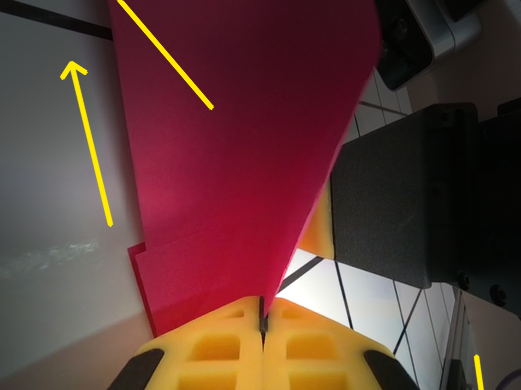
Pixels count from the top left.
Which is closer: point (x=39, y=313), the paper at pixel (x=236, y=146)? point (x=39, y=313)
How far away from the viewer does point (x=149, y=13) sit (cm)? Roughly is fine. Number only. 10
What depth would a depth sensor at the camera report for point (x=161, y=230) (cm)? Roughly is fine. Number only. 10
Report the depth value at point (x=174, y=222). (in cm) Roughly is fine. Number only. 10
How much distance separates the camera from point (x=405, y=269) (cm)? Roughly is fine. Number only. 10
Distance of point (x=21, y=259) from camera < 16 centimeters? yes
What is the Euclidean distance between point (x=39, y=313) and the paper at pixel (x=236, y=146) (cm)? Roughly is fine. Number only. 7
